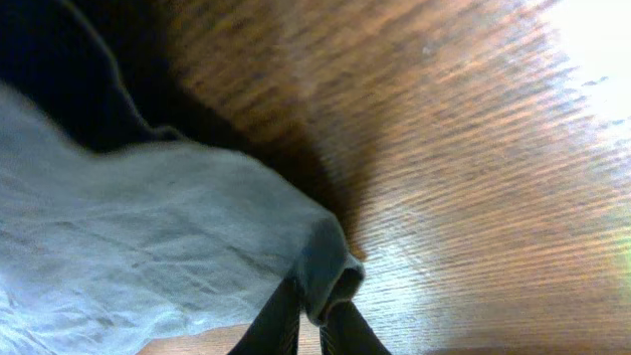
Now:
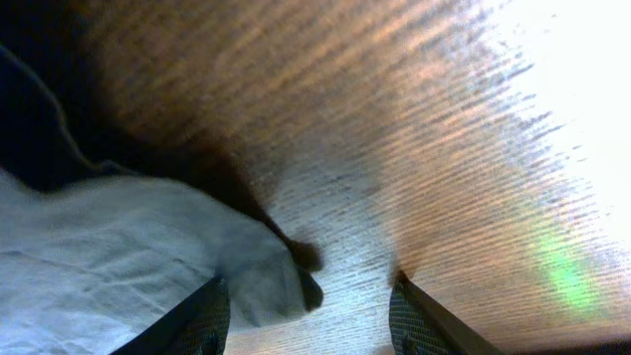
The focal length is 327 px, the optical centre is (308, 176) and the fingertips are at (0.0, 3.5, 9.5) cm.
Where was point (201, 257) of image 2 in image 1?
[259, 247]
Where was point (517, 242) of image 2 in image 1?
out of view
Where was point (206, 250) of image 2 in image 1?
[266, 240]
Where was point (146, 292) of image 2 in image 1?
[196, 273]
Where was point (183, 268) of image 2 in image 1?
[237, 256]
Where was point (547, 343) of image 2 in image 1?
out of view
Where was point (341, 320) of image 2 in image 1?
[398, 318]
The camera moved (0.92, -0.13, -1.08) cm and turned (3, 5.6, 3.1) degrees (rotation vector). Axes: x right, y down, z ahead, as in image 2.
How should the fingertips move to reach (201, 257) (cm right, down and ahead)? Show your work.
Same point in image 1: (259, 247)
Lens distortion: small
Corrected for the turn = (259, 247) rotated by (-3, -5.6, -3.1) degrees = (229, 270)
Disparity in x = 229 - 201 = 28 px
Pixels from centre = 229 - 308 = -79 px
Depth = (focal length * move right - pixels from centre * move ahead) / disparity = (327 * 0.92 - (-79) * (-1.08)) / 28 = (300.84 - 85.32) / 28 = 215.52 / 28 = 7.7 cm
Right of the camera = (x - centre x) * depth / focal length = (201 - 308) * 7.7 / 327 = -2.5 cm
Down from the camera = (y - centre y) * depth / focal length = (257 - 176) * 7.7 / 327 = 1.9 cm
Offset = (right, down, depth) - fingertips = (-2.5, 1.9, 7.7) - (0.0, 3.5, 9.5) = (-2.5, -1.6, -1.8) cm
If I closed now, would that point be between the fingertips? no
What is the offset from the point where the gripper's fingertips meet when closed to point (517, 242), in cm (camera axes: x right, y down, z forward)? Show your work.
Same point in image 1: out of view, so can't triangulate
Estimated depth: about 7.5 cm
Right of the camera = (x - centre x) * depth / focal length = (517 - 308) * 7.5 / 327 = 4.8 cm
Down from the camera = (y - centre y) * depth / focal length = (242 - 176) * 7.5 / 327 = 1.5 cm
Offset = (right, down, depth) - fingertips = (4.8, 1.5, 7.5) - (0.0, 3.5, 9.5) = (4.8, -2.0, -2.0) cm
If I closed now, would that point be between the fingertips? no
